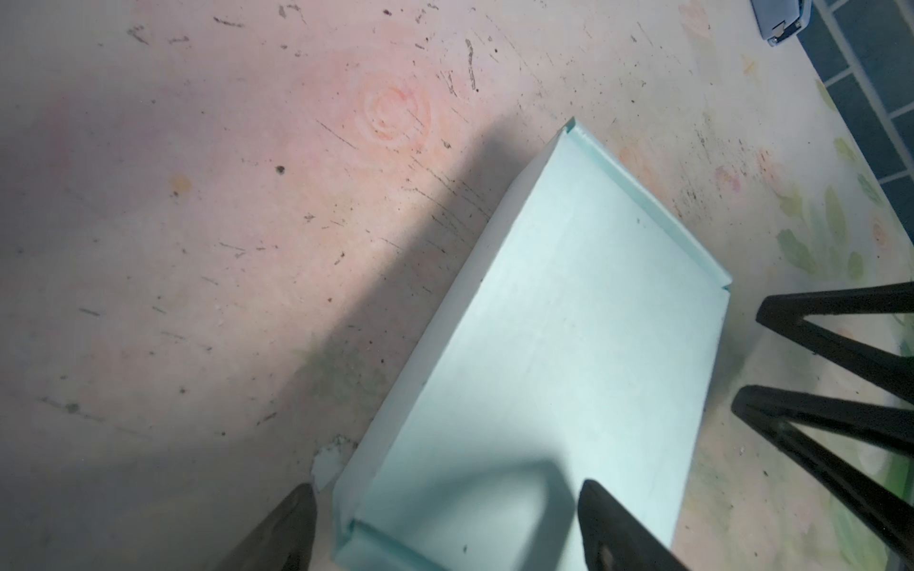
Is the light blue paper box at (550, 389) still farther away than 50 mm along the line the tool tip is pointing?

No.

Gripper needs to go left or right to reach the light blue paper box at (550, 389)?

I'd say right.

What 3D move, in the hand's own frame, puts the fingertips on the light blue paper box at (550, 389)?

Shift 35 mm to the right, 20 mm up and 20 mm forward.

